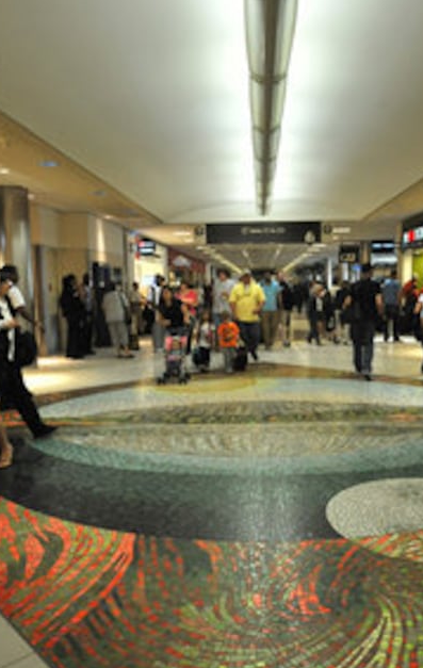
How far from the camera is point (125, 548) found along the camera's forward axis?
2942 mm

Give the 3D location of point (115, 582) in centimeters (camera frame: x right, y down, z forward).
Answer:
(-45, 117, 259)

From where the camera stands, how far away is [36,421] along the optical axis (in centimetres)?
543

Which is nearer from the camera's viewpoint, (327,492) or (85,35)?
(327,492)

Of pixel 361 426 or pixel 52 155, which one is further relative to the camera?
pixel 52 155

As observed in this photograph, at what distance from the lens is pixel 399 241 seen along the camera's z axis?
18630 millimetres

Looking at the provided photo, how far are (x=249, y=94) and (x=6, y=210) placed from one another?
6249mm

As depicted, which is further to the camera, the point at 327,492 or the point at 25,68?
the point at 25,68

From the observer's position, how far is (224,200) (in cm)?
1280

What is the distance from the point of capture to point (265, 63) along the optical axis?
4621mm

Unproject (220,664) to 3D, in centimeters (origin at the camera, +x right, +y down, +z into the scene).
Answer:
(3, 121, 197)

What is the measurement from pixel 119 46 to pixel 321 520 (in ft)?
13.5

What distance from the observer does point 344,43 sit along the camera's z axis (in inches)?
188

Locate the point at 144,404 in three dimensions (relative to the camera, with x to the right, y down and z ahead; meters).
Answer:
(-0.84, 0.90, 7.02)

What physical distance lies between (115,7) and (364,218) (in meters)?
12.7

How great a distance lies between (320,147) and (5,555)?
7108 mm

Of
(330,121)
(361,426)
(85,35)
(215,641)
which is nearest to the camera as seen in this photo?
(215,641)

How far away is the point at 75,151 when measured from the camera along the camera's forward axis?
8.03 meters

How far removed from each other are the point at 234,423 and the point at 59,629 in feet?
11.9

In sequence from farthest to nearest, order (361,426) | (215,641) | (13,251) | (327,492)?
(13,251), (361,426), (327,492), (215,641)

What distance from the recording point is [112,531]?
3.17 meters

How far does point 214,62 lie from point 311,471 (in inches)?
149

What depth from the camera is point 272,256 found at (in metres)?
30.6
